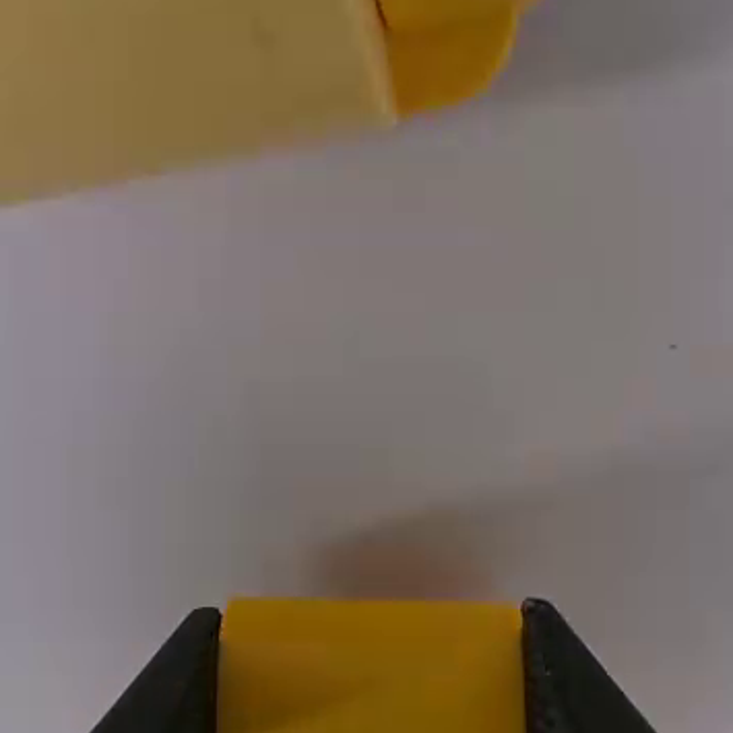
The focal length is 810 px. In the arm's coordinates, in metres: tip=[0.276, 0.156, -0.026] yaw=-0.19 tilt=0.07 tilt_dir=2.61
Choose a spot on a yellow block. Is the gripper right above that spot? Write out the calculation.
Yellow block: at (370, 727)
Where the gripper would land: (367, 651)
Error right in the picture ≈ 0.002 m
Error up in the picture ≈ 0.002 m
Picture right, in the arm's axes = (cos(yaw), sin(yaw)) = (cos(-0.19), sin(-0.19)) = (0.982, -0.189)
Picture up, in the arm's axes = (-sin(yaw), cos(yaw)) = (0.189, 0.982)
Move = error right × picture right + error up × picture up = 0.002 × (0.982, -0.189) + 0.002 × (0.189, 0.982) = (0.002, 0.002) m
Target = tip + move = (0.276, 0.156) + (0.002, 0.002) = (0.278, 0.158) m
Length of the move = √(0.002² + 0.002²) = 0.003 m
Lined up (within 0.02 m)? 0.003 < 0.02, so yes
